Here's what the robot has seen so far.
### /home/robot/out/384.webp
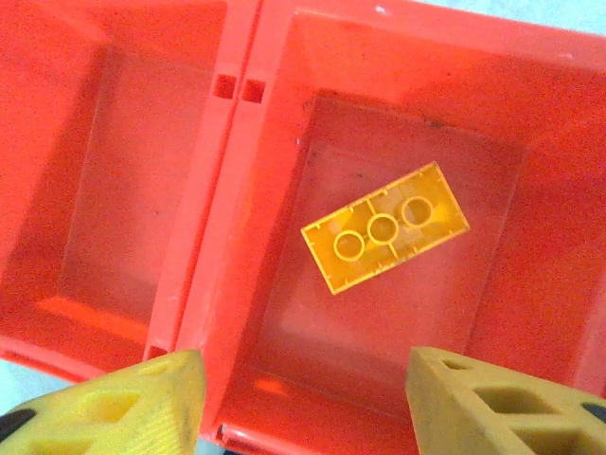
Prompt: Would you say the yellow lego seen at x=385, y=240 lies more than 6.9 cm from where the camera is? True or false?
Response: true

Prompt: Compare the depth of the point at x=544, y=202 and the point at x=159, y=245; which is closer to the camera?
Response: the point at x=544, y=202

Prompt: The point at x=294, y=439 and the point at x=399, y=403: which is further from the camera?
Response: the point at x=399, y=403

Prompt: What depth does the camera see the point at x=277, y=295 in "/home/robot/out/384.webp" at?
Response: 18.9 cm

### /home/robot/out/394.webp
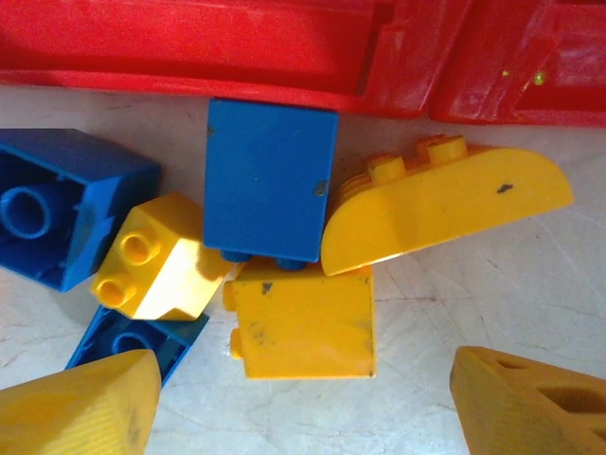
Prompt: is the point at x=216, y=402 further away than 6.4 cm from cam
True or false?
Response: true

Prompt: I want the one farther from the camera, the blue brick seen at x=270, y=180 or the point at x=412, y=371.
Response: the point at x=412, y=371

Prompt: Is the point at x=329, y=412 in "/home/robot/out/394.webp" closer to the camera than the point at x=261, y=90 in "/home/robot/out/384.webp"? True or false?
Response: false

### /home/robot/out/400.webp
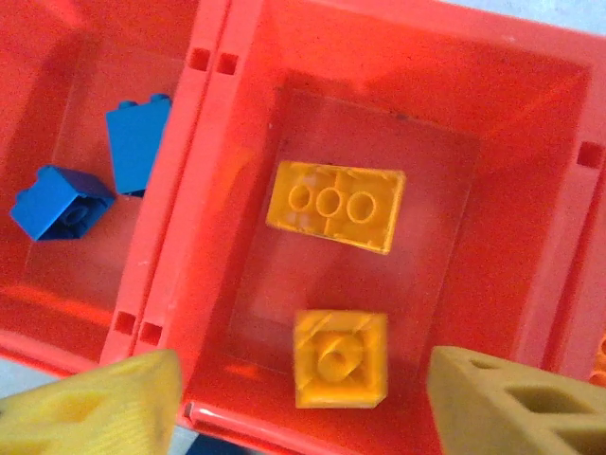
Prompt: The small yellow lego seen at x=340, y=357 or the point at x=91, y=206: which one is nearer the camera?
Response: the small yellow lego seen at x=340, y=357

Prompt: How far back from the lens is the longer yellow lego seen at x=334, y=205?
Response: 16.6 cm

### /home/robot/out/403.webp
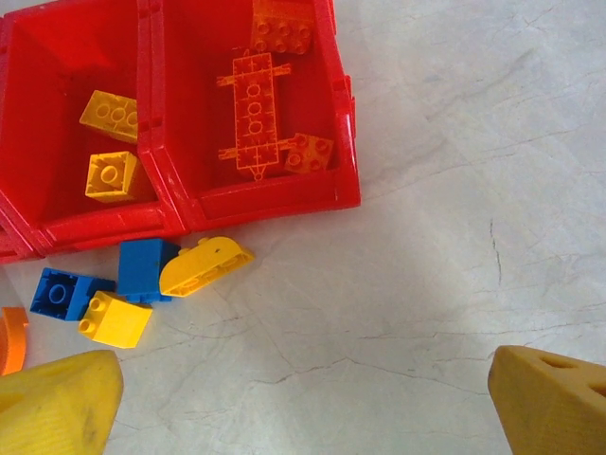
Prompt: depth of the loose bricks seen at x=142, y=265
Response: 26.1 cm

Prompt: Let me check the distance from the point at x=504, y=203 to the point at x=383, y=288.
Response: 10.3 cm

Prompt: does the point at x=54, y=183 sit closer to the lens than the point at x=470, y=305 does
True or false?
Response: false

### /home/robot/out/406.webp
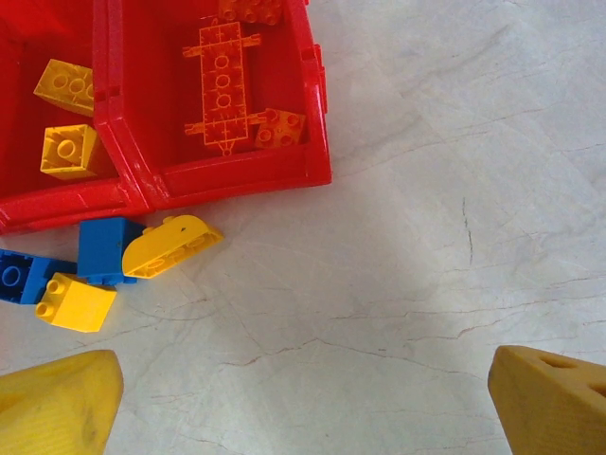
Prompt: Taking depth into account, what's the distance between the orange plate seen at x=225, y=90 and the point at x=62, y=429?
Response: 23.8 cm

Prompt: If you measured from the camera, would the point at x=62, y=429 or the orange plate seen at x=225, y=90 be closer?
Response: the point at x=62, y=429

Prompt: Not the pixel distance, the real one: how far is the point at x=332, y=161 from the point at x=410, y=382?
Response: 15.7 cm

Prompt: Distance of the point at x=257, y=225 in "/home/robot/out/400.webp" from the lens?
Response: 19.0 cm

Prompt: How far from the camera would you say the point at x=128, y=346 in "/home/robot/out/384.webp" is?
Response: 18.3 cm

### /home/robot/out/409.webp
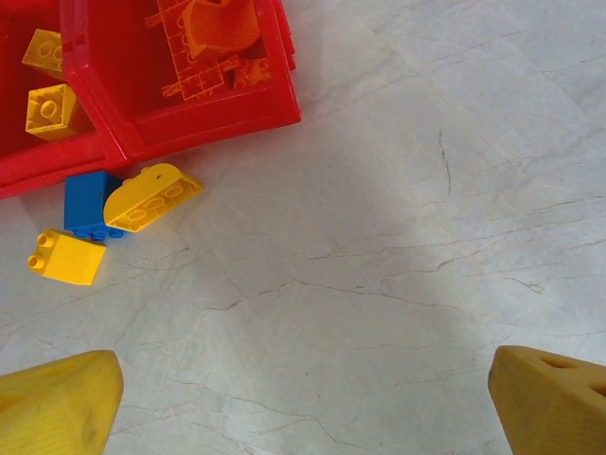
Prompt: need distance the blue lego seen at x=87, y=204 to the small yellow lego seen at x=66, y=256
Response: 4.2 cm

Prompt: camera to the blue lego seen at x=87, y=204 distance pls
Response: 25.6 cm

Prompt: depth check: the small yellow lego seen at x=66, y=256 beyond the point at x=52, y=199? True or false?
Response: false

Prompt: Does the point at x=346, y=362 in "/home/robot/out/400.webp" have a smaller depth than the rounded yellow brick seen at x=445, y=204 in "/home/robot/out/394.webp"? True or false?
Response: false

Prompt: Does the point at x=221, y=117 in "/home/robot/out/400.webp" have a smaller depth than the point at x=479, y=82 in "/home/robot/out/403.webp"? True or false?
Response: true

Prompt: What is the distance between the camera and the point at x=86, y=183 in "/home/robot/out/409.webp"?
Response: 25.9 cm

